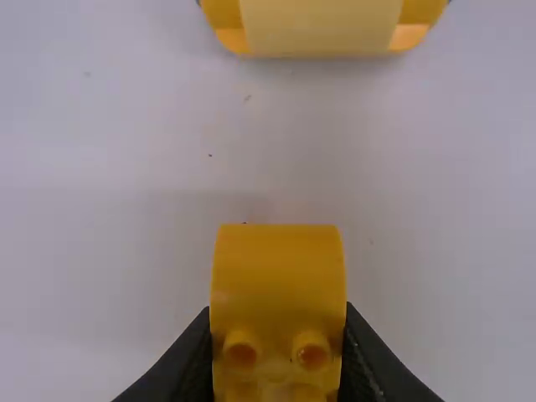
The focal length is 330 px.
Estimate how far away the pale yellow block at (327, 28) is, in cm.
7.5
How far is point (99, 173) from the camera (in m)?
0.118
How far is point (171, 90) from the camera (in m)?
0.106
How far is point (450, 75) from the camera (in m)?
0.095
